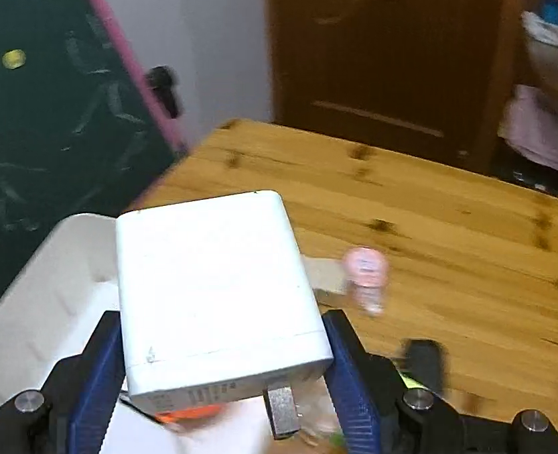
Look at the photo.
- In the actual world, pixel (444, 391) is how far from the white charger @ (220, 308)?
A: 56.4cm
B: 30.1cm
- B: 30.1cm
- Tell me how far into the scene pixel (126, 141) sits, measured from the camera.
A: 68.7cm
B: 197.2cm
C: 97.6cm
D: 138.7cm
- A: 68.7cm
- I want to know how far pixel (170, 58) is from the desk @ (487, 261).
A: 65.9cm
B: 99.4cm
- B: 99.4cm
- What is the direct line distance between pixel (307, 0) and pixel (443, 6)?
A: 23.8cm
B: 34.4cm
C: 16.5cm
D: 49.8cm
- D: 49.8cm
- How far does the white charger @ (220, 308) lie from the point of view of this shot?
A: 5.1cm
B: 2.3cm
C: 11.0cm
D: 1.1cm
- C: 11.0cm
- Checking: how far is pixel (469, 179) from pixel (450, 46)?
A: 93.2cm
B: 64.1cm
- A: 93.2cm
